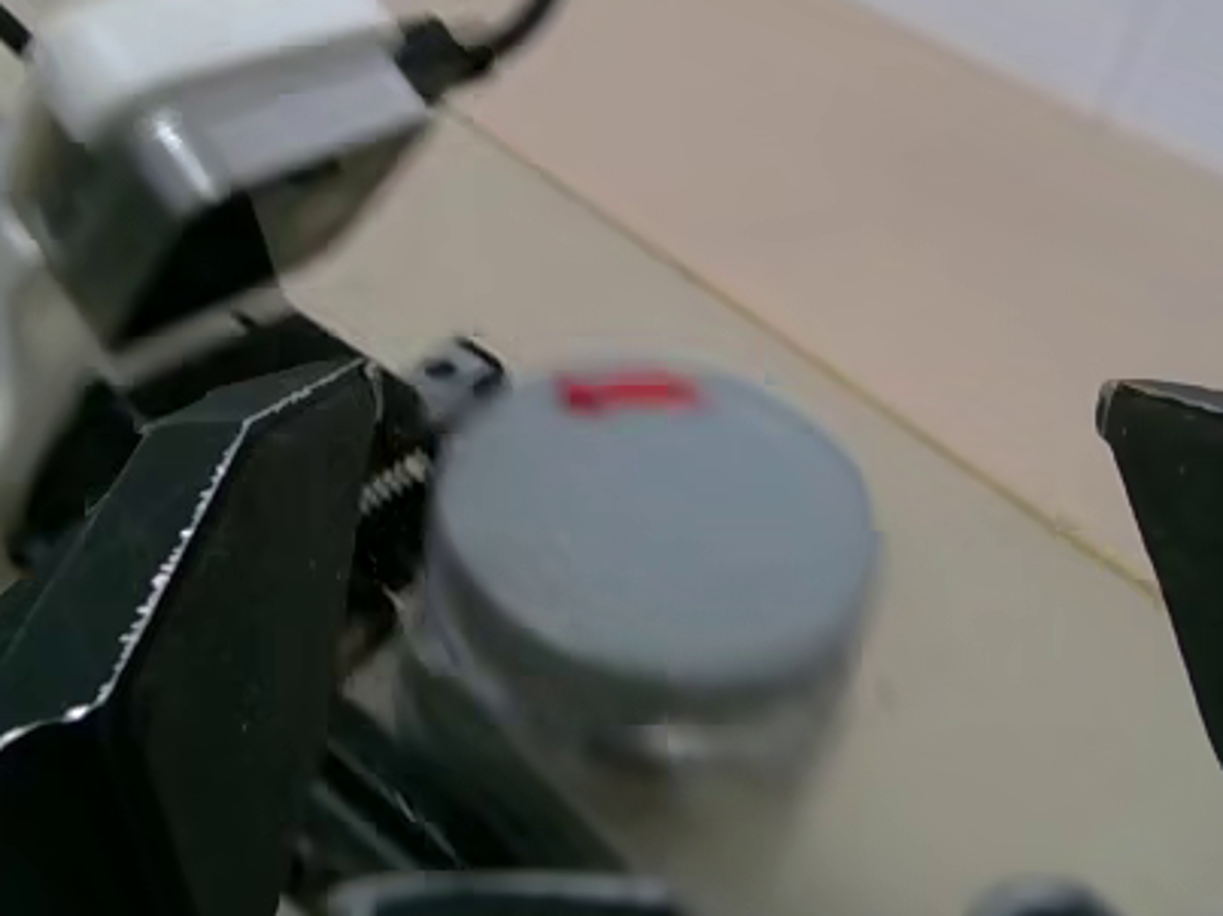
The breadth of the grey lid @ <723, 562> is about 2.1 in.
